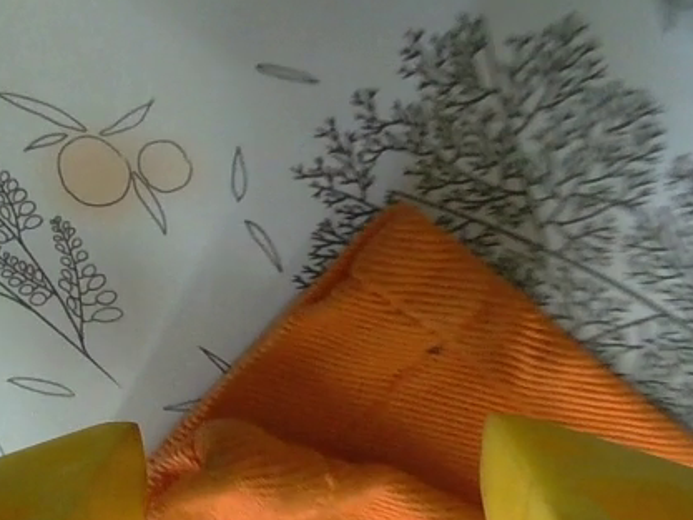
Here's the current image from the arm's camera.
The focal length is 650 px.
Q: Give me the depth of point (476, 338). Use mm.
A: 108
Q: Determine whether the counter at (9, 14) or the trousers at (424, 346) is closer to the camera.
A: counter
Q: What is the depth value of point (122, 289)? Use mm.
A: 103
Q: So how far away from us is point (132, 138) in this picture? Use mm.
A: 95
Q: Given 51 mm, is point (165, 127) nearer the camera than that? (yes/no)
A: no
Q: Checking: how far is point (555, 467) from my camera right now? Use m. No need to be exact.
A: 0.08
